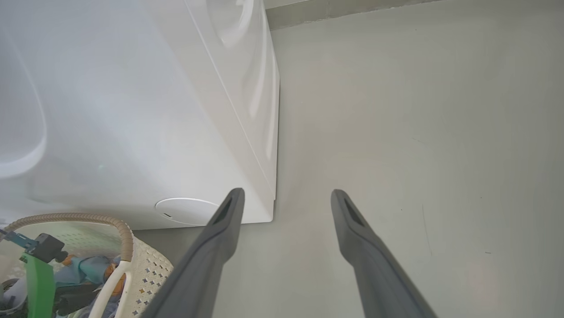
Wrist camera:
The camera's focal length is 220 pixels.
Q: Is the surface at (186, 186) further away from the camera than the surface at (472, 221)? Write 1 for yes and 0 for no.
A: 0
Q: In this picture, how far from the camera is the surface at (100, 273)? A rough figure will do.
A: 14in.
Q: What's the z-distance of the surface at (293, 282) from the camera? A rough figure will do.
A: 13in.
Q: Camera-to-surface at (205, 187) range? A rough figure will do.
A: 10in.
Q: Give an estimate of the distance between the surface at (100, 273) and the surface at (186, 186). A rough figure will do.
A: 11in.
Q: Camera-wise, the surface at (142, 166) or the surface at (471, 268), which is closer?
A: The surface at (142, 166).
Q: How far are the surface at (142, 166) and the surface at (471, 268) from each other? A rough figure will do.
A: 17in.
